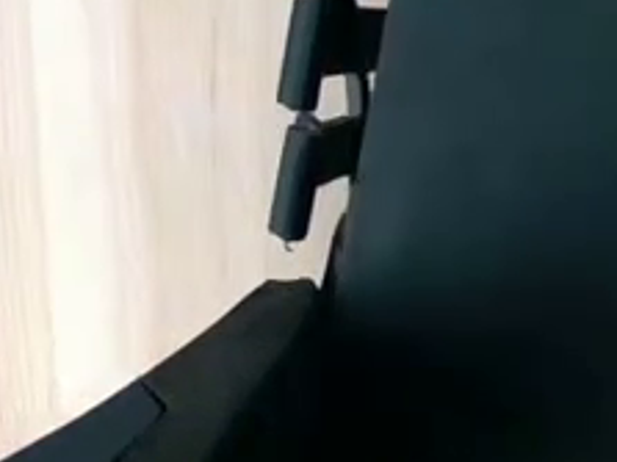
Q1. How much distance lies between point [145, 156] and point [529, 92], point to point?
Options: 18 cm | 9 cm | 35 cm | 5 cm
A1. 9 cm

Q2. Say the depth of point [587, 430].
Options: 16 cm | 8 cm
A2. 8 cm

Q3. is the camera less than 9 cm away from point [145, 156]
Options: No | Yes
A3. No

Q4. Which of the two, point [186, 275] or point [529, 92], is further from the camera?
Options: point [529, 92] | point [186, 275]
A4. point [186, 275]

